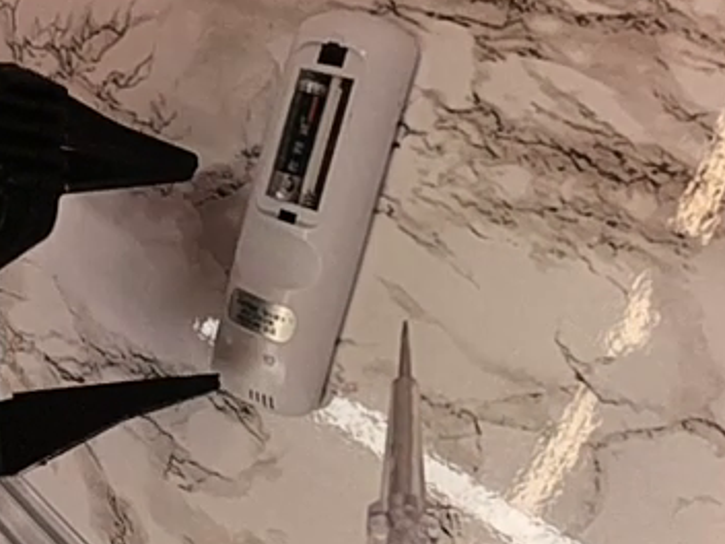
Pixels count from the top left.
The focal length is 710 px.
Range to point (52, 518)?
32.5 centimetres

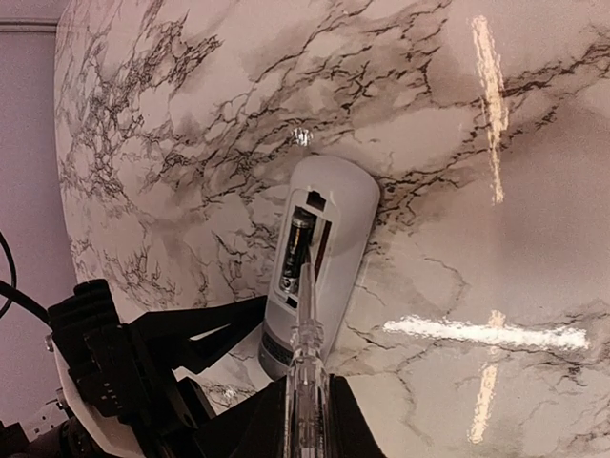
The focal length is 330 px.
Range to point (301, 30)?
15.4 centimetres

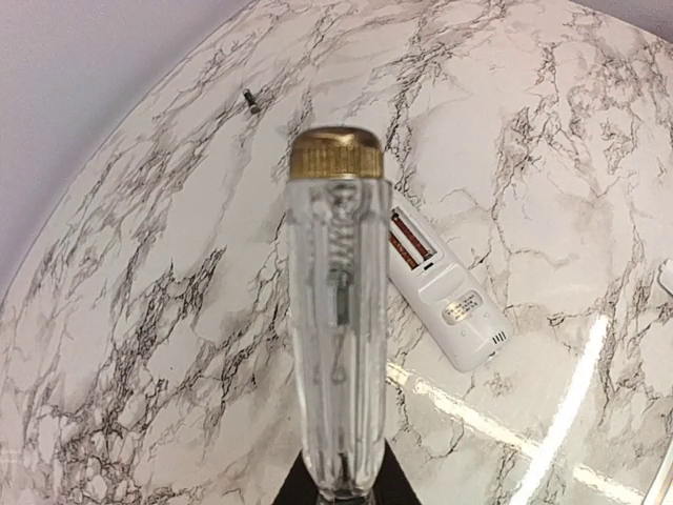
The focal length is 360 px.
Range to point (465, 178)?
26.9 centimetres

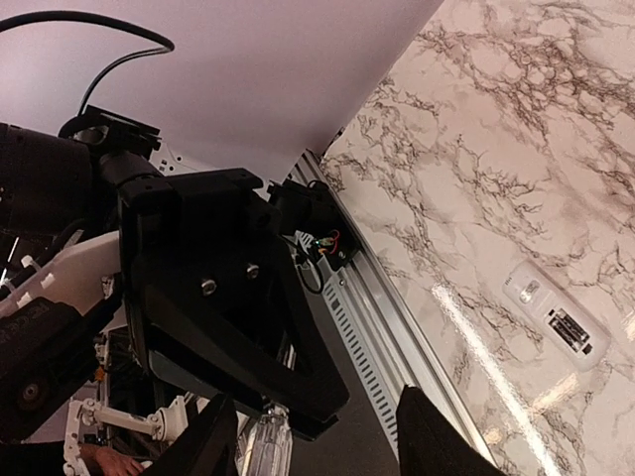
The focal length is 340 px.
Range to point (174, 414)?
87.7 centimetres

